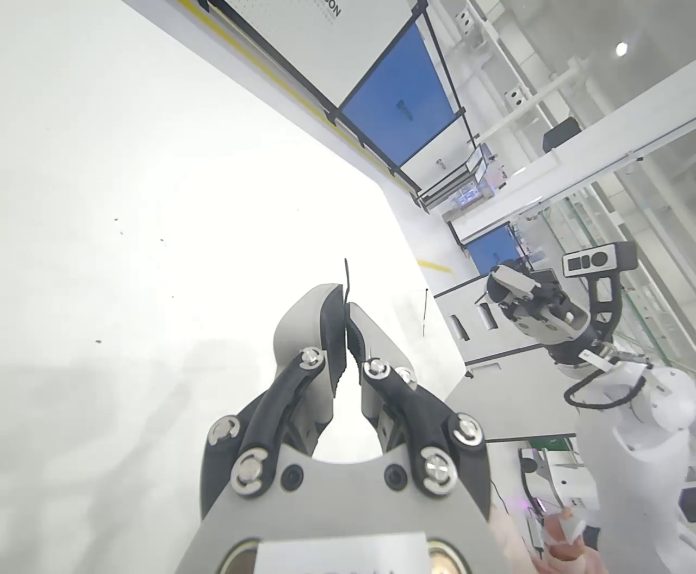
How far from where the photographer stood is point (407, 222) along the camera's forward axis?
273.8cm

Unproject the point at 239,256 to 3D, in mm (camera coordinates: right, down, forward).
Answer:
(-106, -47, 245)

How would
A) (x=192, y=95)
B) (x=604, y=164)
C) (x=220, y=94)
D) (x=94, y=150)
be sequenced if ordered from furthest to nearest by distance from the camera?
1. (x=604, y=164)
2. (x=220, y=94)
3. (x=192, y=95)
4. (x=94, y=150)

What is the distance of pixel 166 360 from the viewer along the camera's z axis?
165 millimetres

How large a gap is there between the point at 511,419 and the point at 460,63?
5.447 meters

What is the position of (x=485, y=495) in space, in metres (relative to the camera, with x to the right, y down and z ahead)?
(0.034, 0.046, 0.058)

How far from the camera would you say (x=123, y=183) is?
188 mm

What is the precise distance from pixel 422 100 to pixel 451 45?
113.39 inches

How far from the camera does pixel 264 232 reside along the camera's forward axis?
0.285 meters

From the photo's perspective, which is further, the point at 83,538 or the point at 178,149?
the point at 178,149

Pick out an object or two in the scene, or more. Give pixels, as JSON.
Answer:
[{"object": "zip tie", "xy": [346, 278]}]

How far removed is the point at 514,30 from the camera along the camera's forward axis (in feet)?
12.208

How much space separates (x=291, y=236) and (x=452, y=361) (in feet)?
1.505

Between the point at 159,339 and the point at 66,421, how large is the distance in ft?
0.198

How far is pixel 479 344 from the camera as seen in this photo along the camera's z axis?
39.61 inches

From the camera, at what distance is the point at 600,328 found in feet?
0.973

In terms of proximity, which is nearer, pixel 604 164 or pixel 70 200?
pixel 70 200

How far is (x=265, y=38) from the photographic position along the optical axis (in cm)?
155.2
